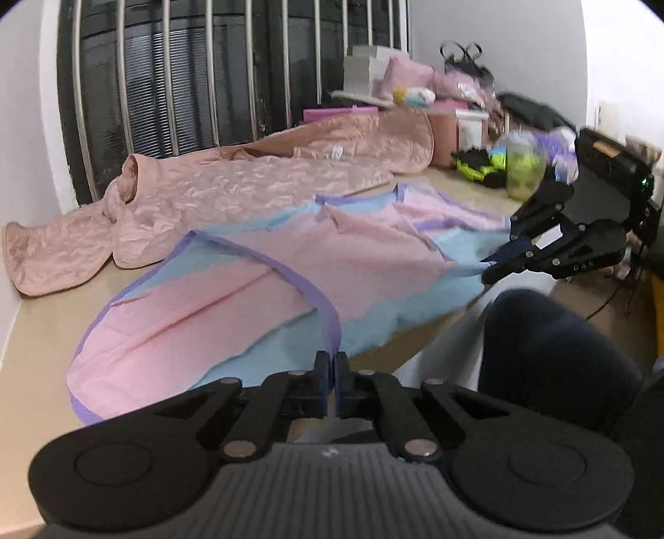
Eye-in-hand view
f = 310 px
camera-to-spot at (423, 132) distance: 0.650 m
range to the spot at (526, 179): 0.485 m
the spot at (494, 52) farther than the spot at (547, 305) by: 0.530 m
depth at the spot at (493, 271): 0.249 m
